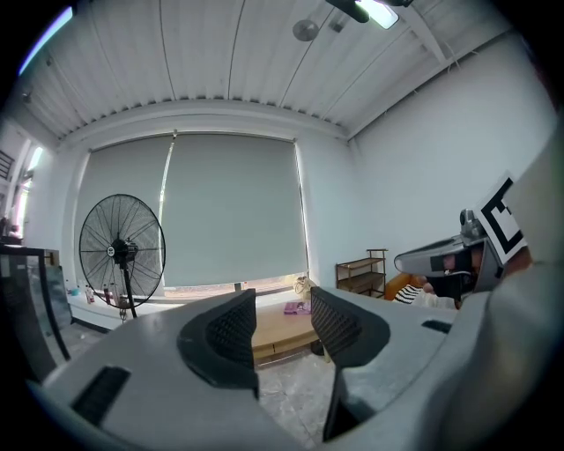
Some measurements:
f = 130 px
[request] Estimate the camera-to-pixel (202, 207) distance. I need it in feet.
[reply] 4.5
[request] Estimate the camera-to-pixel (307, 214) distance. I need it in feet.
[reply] 5.7
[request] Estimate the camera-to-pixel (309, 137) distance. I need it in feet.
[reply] 5.9
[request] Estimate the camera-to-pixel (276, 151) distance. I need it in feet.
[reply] 5.9
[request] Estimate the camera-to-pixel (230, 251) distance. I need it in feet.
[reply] 4.6
